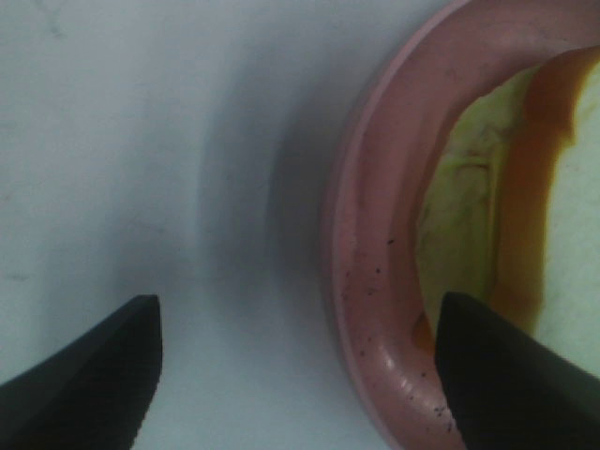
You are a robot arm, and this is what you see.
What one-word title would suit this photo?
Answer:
Sandwich
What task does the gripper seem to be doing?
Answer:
It seems to be reaching toward the plate of food, perhaps to pick something up.
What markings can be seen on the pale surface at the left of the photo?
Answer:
Faint, blurry darker specks
How far is the sandwich at [525, 168] away from pixel [428, 217] in cm? Round it.
Answer:
4
